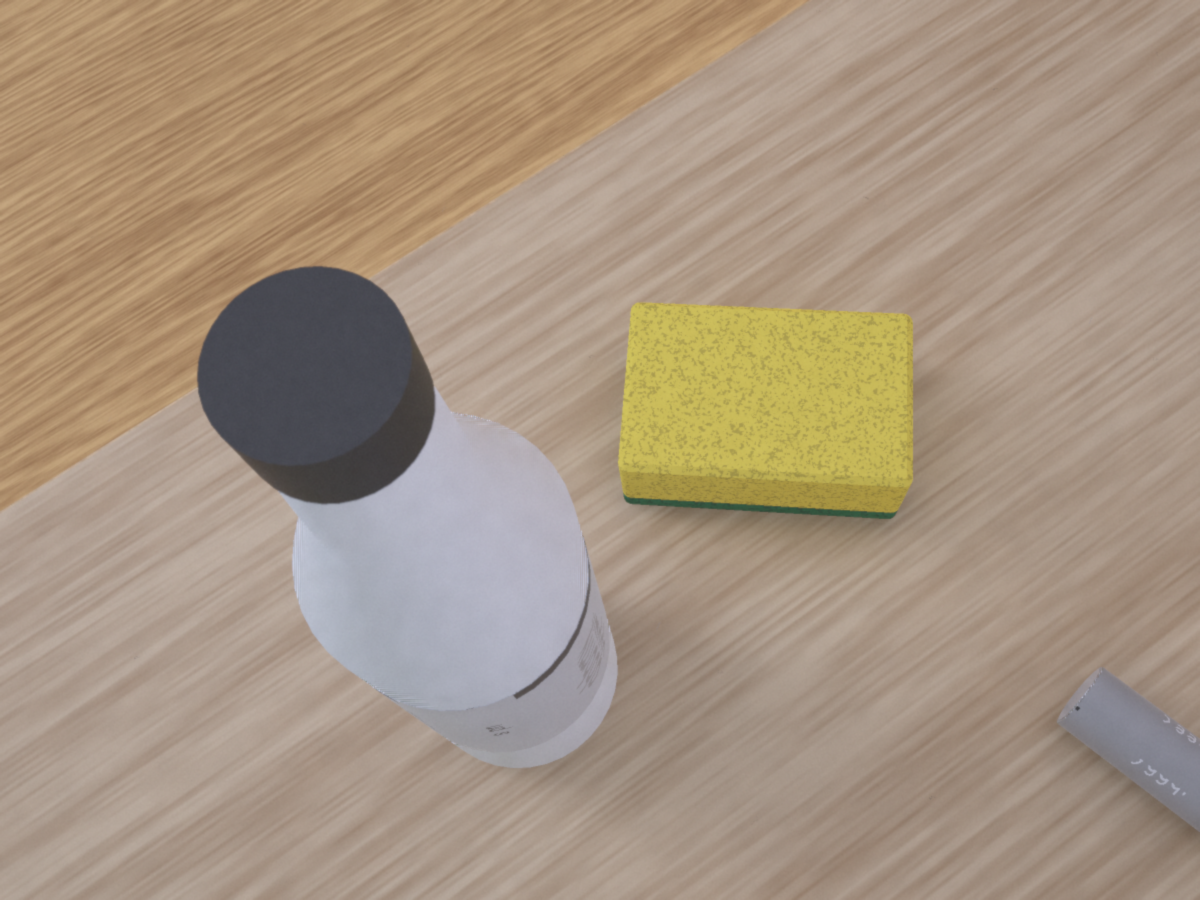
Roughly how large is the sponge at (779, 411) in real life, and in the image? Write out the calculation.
Actual size ≈ 8.6 cm
Edge pixels: (623, 404), (912, 417)
Size in pixels = √((912 − 623)² + (417 − 404)²) = 289 px
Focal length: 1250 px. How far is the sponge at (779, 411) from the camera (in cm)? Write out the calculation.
Distance from the camera = focal length × actual size ÷ size in pixels = 1250 × 8.6 ÷ 289 = 37.2 cm
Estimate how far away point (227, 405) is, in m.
0.17
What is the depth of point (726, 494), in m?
0.39
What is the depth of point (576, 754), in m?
0.38
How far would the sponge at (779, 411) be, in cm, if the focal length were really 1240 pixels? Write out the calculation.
Distance from the camera = focal length × actual size ÷ size in pixels = 1240 × 8.6 ÷ 289 = 36.9 cm
